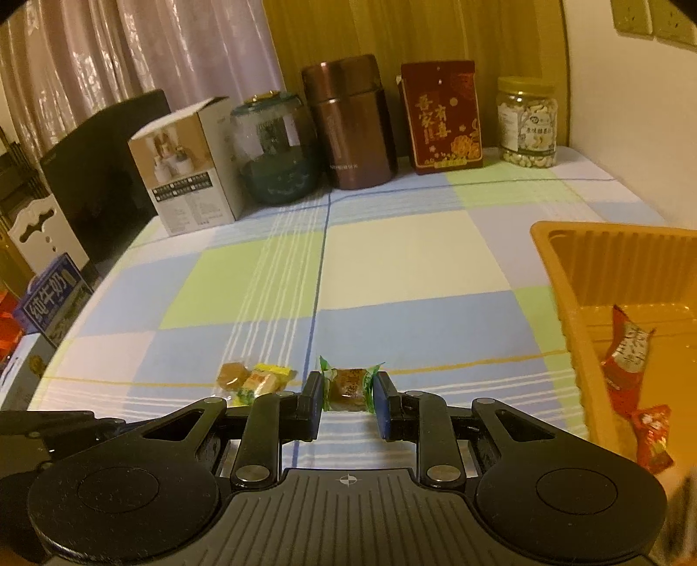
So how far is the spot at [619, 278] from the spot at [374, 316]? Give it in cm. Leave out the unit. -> 21.0
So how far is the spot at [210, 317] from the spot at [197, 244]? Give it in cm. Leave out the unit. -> 17.5
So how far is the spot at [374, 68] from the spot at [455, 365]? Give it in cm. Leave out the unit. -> 38.2
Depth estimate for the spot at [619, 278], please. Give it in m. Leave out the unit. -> 0.192
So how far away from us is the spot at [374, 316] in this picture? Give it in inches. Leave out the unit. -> 10.4
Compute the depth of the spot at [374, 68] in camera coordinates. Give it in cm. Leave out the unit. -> 35.3
